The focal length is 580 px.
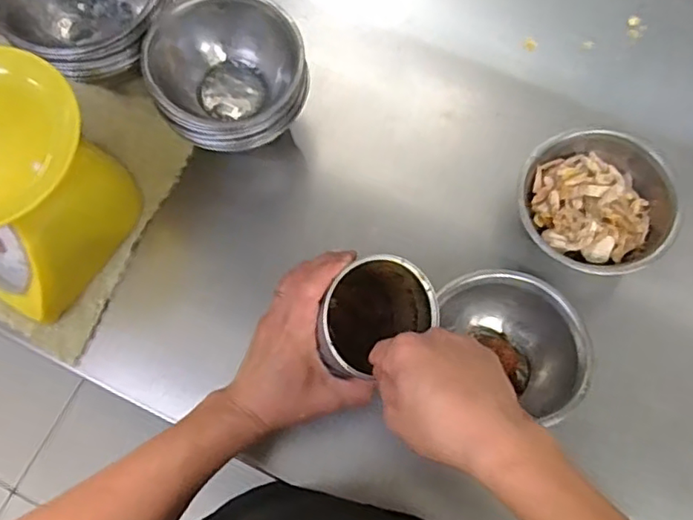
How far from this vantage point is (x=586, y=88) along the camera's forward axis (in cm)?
69.0

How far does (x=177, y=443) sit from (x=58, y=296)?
23.3 cm

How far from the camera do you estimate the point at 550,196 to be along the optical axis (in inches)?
23.01

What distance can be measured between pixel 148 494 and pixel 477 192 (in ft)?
1.486

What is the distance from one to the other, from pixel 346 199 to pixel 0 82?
1.084ft

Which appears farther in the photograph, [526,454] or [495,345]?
[495,345]

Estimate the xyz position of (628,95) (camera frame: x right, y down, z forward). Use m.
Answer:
(0.332, -0.193, 0.694)

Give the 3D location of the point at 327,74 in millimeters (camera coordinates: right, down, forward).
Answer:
(-22, -218, 706)

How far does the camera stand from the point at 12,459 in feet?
4.442

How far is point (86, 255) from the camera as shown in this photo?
0.582m

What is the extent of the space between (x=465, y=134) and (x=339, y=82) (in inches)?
6.38

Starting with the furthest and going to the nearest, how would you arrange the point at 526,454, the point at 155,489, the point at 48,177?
the point at 48,177 > the point at 155,489 > the point at 526,454

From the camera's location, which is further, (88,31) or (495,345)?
(88,31)

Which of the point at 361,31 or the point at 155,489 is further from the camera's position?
the point at 361,31

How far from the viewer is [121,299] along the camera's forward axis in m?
0.602

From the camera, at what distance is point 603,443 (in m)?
0.539

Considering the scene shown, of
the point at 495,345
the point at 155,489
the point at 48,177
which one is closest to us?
the point at 155,489

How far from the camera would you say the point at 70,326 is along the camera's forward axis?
0.578m

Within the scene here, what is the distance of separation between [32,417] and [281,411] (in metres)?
1.188

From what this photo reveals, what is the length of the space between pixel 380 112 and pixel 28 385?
3.851 ft

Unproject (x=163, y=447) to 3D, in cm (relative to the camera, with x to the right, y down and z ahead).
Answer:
(-13.6, 14.0, 42.5)

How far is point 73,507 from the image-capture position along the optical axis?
0.372 metres

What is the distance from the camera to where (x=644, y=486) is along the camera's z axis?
0.522 metres
